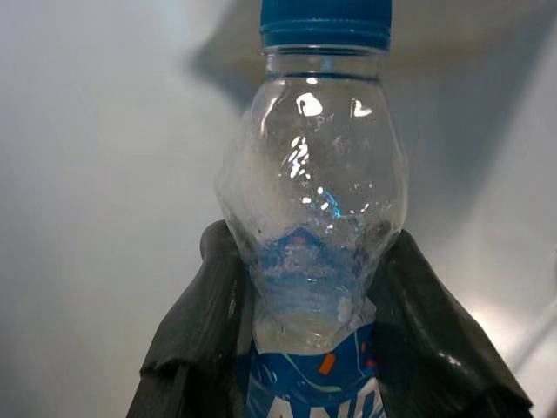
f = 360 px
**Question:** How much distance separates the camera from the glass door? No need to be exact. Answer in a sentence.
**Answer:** I can't find the glass door in this picture.

**Question:** Locate a blue label with one point.
**Answer:** (313, 383)

